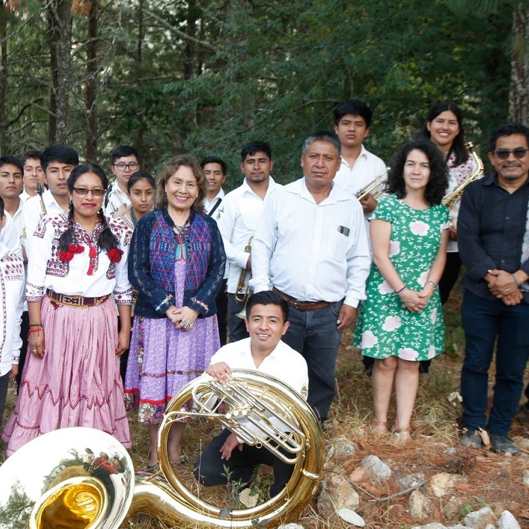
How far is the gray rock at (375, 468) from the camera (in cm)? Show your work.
Endpoints: (362, 458), (388, 479)
Physical size ~ 17.3 cm
Size in pixels = sqrt((388 - 362)**2 + (479 - 458)**2) = 33 px
Focal length ~ 670 px
Depth = focal length * physical size / size in pixels = 670 * 17.3 / 33 = 351.2 cm
